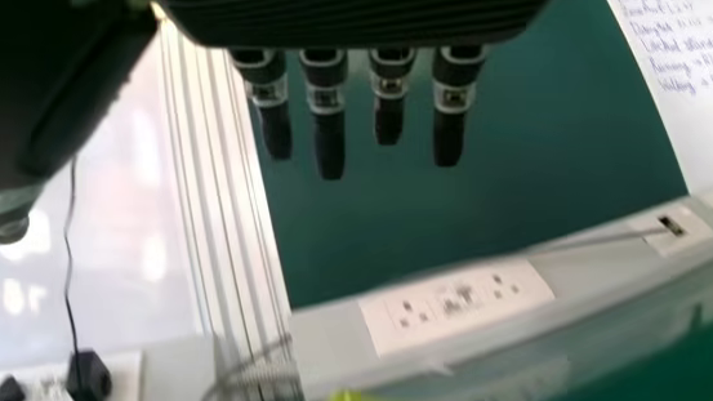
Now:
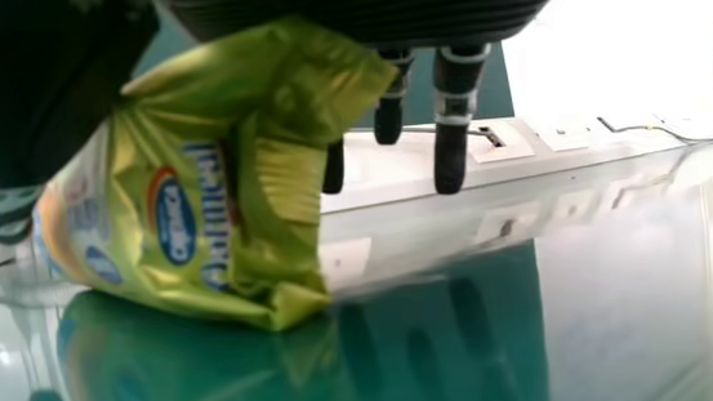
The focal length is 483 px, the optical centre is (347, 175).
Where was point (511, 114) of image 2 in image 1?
[684, 192]
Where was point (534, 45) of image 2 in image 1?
[694, 113]
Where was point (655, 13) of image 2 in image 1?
out of view
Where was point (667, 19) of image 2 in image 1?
out of view
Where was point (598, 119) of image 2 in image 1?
out of view
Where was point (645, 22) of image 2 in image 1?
out of view
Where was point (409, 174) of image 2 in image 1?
[599, 285]
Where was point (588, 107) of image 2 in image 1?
out of view
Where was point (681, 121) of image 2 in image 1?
out of view
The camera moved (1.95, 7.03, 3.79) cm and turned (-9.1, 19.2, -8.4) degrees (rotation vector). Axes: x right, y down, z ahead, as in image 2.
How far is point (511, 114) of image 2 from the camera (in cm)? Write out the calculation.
In image 1: (684, 192)
Lens distortion: too large to triangulate
Estimated depth: about 76.1 cm
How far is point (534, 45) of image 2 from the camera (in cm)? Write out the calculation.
In image 1: (694, 113)
Lens distortion: too large to triangulate
Estimated depth: about 80.9 cm
